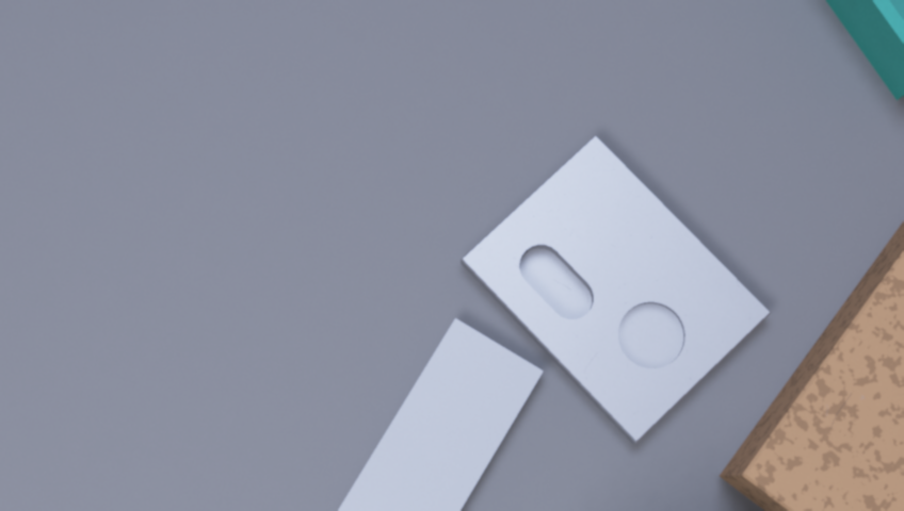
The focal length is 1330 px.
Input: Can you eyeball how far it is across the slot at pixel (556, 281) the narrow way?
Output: About 0.013 m
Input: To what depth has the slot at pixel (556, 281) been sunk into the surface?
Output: About 0.007 m
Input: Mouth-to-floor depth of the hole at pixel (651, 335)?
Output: About 0.003 m
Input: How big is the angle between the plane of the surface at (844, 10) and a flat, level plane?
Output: About 90°
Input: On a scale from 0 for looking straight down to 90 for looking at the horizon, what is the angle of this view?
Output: About 10°
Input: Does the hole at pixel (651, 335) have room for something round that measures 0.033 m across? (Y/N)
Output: N
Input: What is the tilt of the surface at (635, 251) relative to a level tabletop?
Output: About 0°
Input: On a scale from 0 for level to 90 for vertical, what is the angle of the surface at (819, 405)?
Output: About 0°
